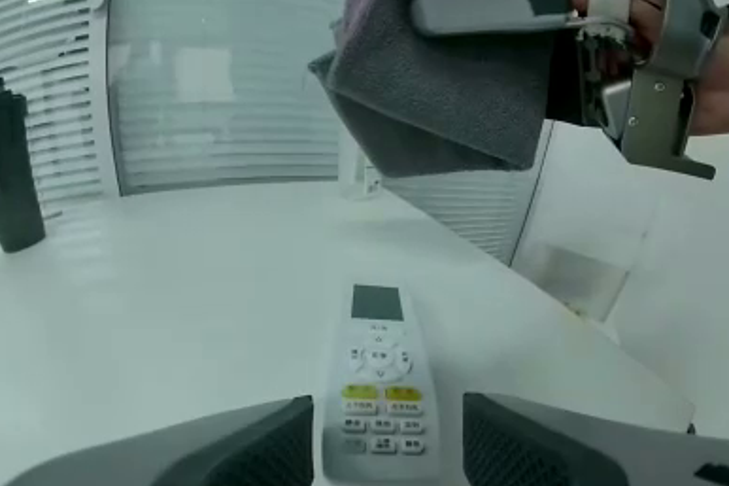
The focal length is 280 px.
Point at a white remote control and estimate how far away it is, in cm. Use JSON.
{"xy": [380, 437], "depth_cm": 9.9}
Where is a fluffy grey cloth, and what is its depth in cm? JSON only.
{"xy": [427, 104], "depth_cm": 14.0}
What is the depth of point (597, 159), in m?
0.588
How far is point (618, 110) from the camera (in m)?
0.108
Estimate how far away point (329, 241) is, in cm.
30.6
